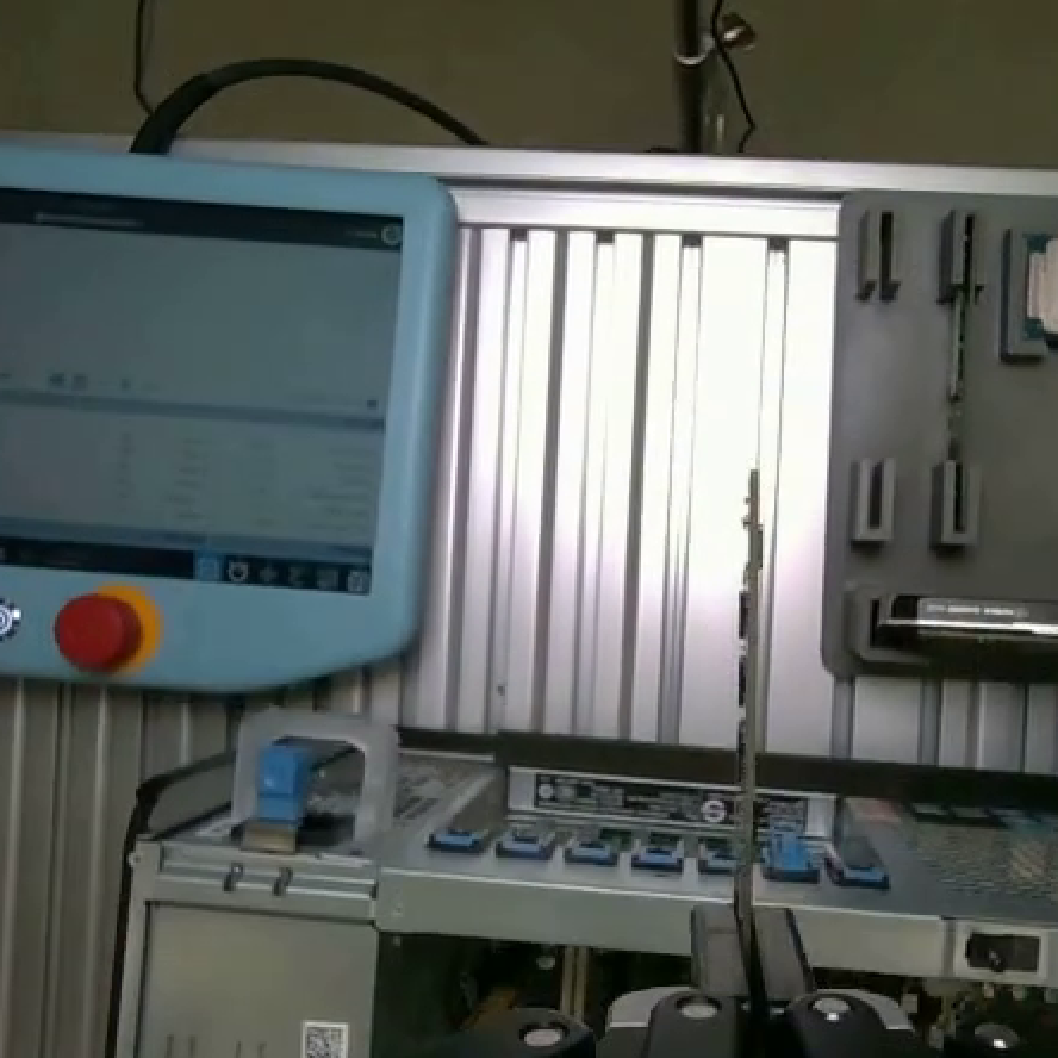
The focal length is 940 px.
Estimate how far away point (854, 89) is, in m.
1.30
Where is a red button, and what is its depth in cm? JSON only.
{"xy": [101, 632], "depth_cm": 37.4}
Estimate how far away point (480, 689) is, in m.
0.43
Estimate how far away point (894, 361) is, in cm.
41.9
